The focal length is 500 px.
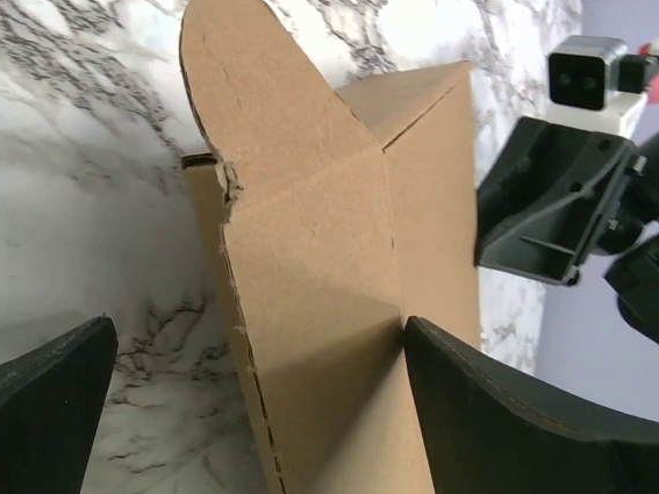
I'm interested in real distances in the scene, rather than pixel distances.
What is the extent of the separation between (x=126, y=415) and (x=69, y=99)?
0.117 m

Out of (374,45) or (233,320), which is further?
(374,45)

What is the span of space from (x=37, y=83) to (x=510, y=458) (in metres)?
0.161

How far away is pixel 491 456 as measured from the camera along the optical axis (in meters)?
0.092

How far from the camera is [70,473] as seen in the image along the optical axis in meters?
0.110

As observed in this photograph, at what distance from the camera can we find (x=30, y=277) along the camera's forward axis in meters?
0.151

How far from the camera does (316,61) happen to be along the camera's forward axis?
26.7 centimetres

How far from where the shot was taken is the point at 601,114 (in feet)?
1.159

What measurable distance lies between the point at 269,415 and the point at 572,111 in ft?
1.119

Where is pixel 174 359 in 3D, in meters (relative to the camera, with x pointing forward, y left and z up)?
(0.203, 0.065, -0.047)

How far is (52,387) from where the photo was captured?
10.1 centimetres

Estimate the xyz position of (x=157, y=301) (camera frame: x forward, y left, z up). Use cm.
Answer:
(19.3, 6.8, -2.2)

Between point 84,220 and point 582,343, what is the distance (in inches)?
31.73

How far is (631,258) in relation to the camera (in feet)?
1.301

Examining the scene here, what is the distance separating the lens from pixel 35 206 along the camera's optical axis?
151 mm

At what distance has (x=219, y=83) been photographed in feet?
0.346

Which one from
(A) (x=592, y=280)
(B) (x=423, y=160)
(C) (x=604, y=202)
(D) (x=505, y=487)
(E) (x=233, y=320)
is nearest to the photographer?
(D) (x=505, y=487)

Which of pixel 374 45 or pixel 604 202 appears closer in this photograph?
pixel 374 45

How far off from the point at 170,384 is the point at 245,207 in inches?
5.05

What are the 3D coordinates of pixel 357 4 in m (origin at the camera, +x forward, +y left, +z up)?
(0.293, -0.015, 0.138)

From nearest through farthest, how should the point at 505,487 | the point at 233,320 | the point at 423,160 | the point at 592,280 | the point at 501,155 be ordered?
the point at 505,487
the point at 233,320
the point at 423,160
the point at 501,155
the point at 592,280

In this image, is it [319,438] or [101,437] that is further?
[101,437]

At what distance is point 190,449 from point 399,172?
14.8cm
